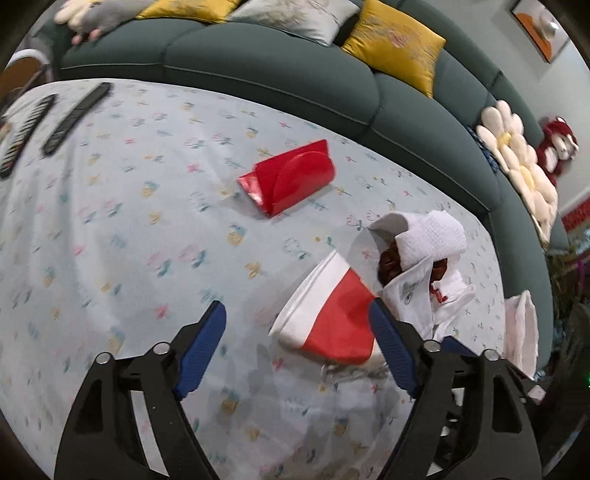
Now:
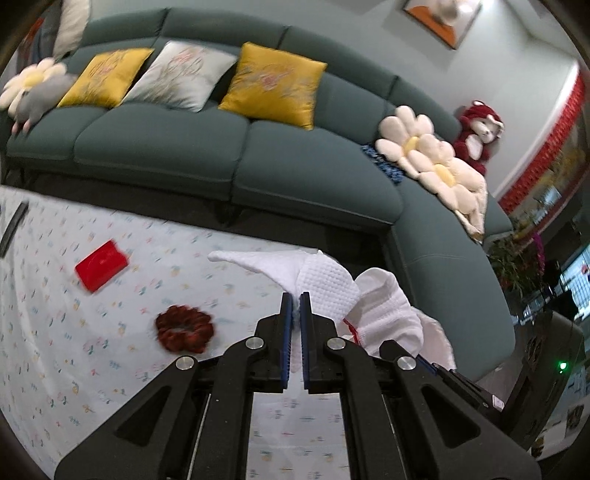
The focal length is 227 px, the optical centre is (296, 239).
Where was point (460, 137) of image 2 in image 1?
[540, 145]
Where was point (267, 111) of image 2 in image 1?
[392, 67]
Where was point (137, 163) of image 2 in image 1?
[260, 79]
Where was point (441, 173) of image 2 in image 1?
[525, 176]
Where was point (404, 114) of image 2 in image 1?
[503, 109]
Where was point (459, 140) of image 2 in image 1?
[540, 149]
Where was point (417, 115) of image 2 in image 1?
[512, 113]
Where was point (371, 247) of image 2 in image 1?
hidden
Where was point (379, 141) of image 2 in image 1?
[479, 127]
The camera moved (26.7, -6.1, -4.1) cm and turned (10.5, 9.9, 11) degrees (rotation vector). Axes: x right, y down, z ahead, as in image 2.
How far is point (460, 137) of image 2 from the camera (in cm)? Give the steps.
Same point in image 1: (540, 145)
Lens distortion: too large to triangulate
Depth by eye ≈ 127.5 cm
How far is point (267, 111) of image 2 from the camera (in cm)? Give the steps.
Same point in image 1: (392, 67)
Lens distortion: too large to triangulate
Depth by eye ≈ 89.1 cm
